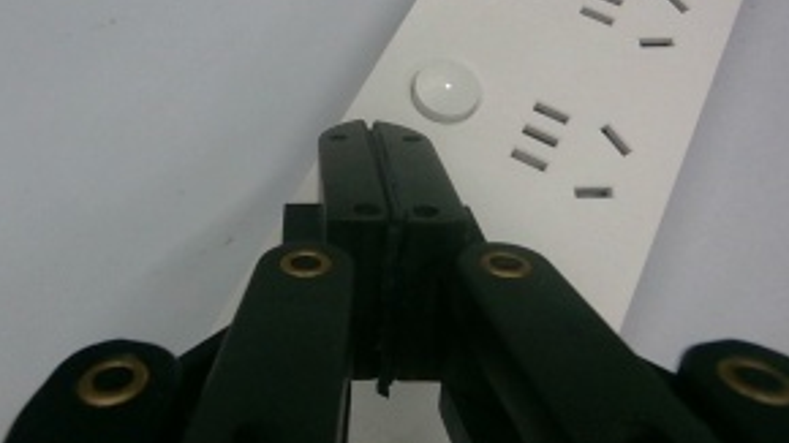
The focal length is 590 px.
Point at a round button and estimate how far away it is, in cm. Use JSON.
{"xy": [444, 91], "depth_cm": 13.1}
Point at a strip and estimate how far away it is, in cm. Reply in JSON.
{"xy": [594, 50], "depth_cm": 13.6}
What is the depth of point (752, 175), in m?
0.16
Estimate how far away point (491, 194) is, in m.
0.12
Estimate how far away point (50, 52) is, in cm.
17.5
